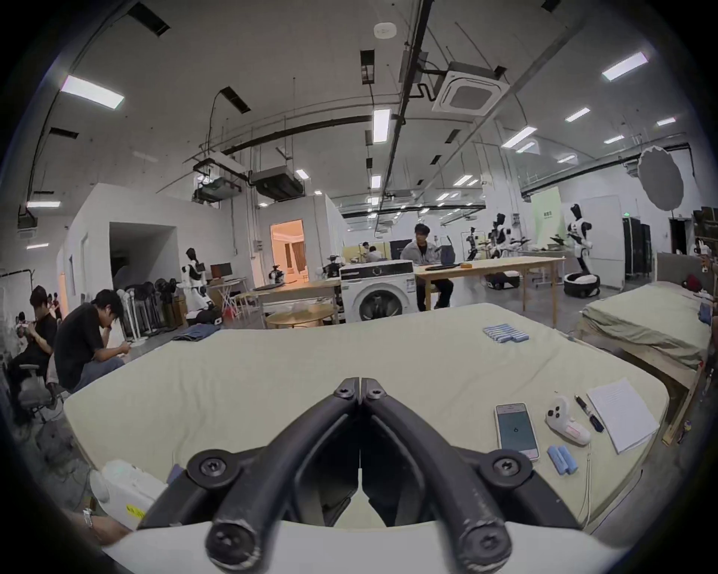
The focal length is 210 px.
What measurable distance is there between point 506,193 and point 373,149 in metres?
5.165

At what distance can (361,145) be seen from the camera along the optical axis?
22.516 ft

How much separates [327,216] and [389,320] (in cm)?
597.5

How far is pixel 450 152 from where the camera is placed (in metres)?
7.444

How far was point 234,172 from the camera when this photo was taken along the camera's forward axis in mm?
4182

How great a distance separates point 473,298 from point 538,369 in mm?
3608

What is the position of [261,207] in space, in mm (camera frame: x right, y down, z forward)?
(-3212, -2639, 6276)

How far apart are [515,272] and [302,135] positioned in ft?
23.813

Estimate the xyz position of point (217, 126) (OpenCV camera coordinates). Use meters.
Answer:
(-4.006, -4.553, 3.950)

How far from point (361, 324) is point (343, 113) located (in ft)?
20.766

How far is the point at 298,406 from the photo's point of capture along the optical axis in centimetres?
48.5

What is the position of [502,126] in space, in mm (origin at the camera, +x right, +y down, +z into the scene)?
(4977, -5587, 4816)

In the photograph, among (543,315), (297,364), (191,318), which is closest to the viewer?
(297,364)

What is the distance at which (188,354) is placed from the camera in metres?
0.792

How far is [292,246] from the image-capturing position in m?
6.741

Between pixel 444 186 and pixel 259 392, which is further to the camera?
pixel 444 186

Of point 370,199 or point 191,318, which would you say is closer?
point 191,318

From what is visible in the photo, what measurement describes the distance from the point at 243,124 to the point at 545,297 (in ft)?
27.103

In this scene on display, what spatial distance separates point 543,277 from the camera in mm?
3302

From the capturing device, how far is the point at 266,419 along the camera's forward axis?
432 mm

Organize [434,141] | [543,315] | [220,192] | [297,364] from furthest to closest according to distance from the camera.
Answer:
[434,141]
[220,192]
[543,315]
[297,364]

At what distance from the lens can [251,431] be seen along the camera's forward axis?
383 millimetres

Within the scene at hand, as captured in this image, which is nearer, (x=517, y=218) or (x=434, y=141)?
(x=517, y=218)
